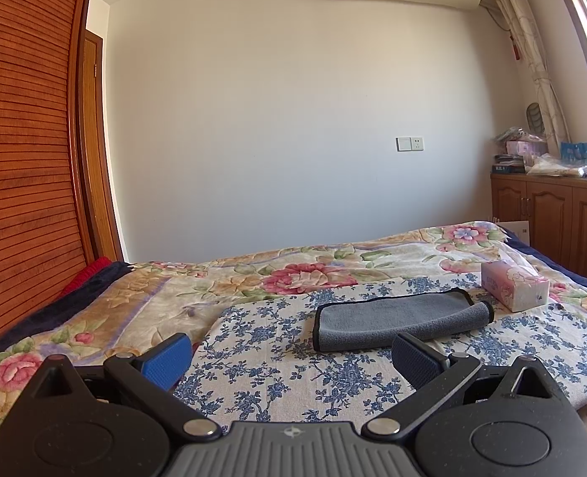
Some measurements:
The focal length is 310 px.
Query: What's the distance from my viewpoint to the point at (414, 27)? Reply in plain English.
Result: 160 cm from the camera.
Query: Give a pixel on a grey towel, and its distance along the optical axis in cm.
Result: (395, 318), 51 cm
Query: quick q: the point at (318, 100) farther from cam than the blue-flowered white cloth at pixel (274, 376)? Write 1 for yes and 0 for no.
Result: 1
Query: Depth-wise, which is further back, the floral blanket at pixel (132, 304) or the point at (117, 160)? Reply in plain English.
Result: The point at (117, 160) is deeper.
Query: Depth of the pink tissue box from the viewer? Reply in plain English.
Result: 44 cm or so.
